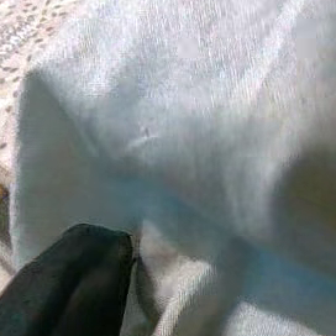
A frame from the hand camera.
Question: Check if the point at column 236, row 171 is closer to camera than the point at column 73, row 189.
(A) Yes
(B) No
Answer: A

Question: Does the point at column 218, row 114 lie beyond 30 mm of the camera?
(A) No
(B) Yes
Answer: B

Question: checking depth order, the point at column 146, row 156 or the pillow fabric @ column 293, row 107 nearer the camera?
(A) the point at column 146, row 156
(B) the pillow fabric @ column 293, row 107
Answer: B

